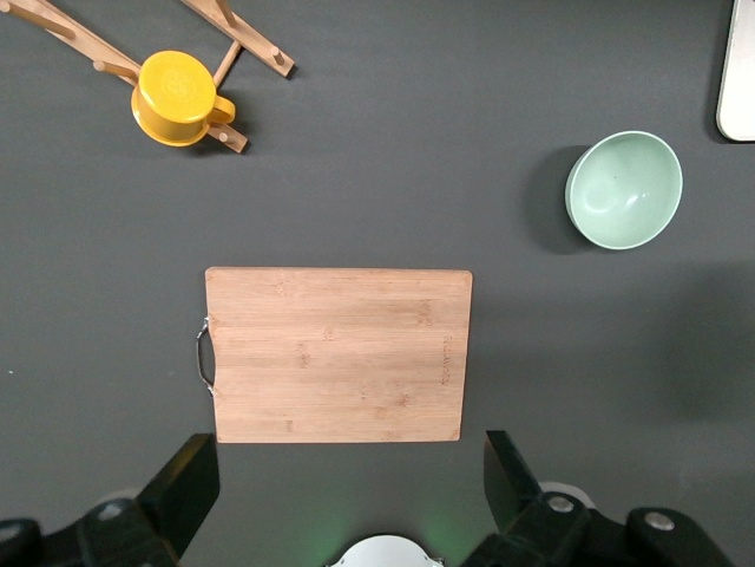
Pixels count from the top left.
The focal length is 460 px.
Prompt: Please find the distance between the wooden cutting board @ [332, 354] and the gripper's fingertips.
A. 44 cm
B. 22 cm
C. 11 cm
D. 86 cm
Response: A.

